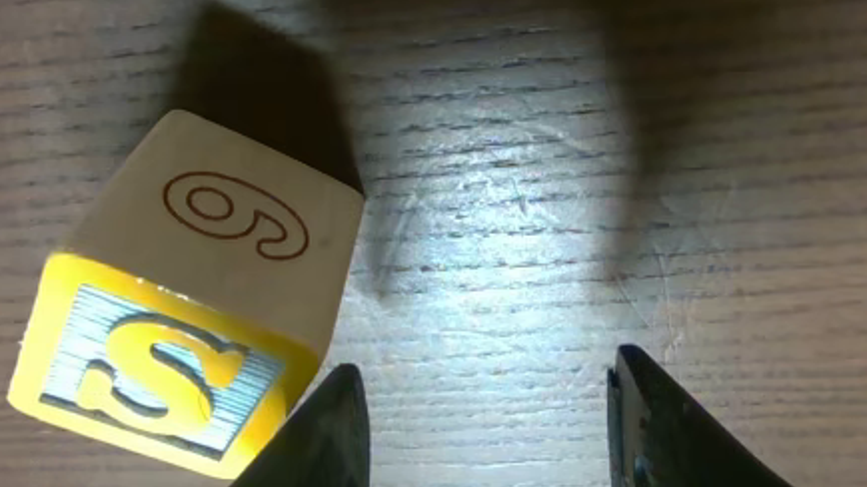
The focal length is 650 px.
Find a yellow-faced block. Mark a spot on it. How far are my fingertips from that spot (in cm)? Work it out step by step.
Where the fingertips would meet: at (469, 410), depth ~ 9.5 cm
Yellow-faced block: at (182, 322), depth ~ 6.9 cm
Forward = object depth - fingertip depth = 6.9 - 9.5 = -2.6 cm
Right of the fingertips ~ -3.1 cm
Down from the fingertips ~ -1.9 cm
Straight-line distance = sqrt(forward**2 + right**2 + down**2) = sqrt((-2.6)**2 + (-3.1)**2 + (-1.9)**2) = 4.5 cm
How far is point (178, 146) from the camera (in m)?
0.08
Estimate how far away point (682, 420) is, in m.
0.07
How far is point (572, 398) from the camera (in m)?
0.12
